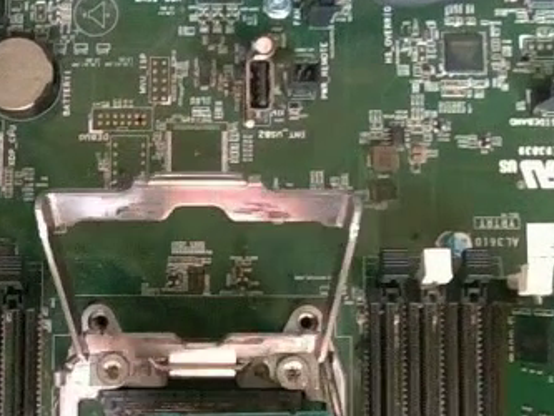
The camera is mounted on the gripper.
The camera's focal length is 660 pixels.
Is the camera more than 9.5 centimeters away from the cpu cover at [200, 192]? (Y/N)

Y.

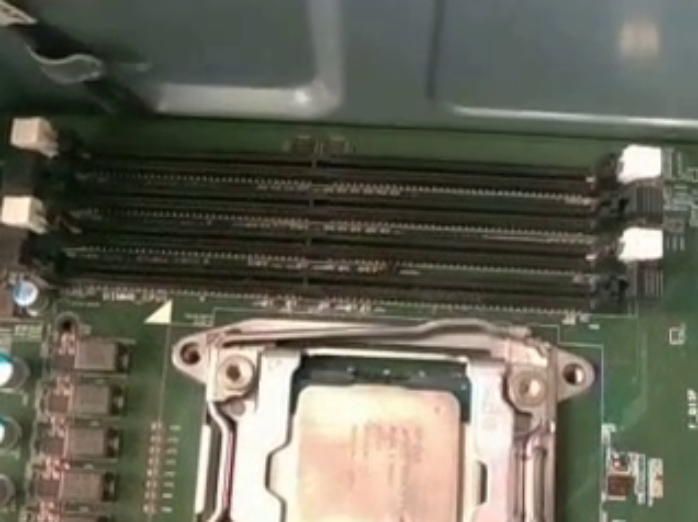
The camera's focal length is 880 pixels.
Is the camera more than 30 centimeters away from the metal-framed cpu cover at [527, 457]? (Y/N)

N.

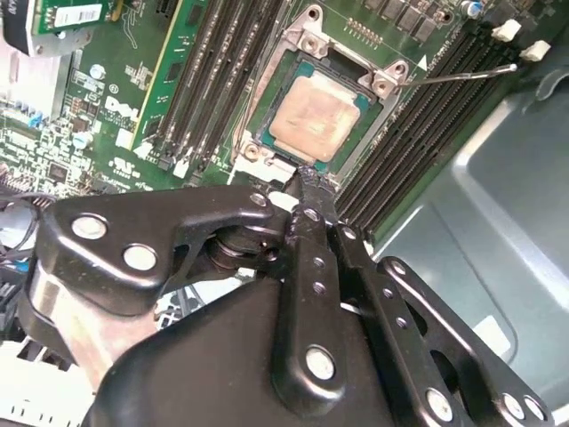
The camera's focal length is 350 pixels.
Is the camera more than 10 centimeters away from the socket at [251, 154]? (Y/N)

Y.

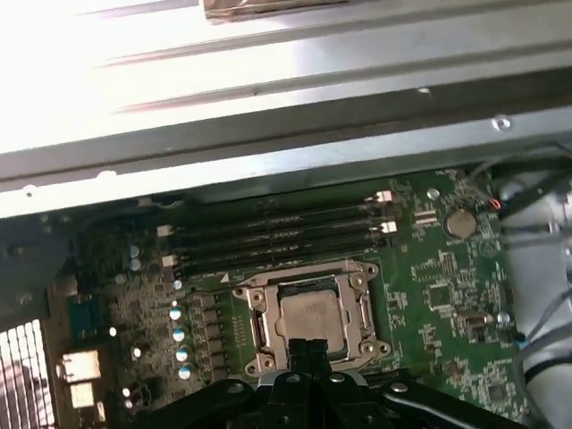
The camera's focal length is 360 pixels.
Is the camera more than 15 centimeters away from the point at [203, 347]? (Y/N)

Y.

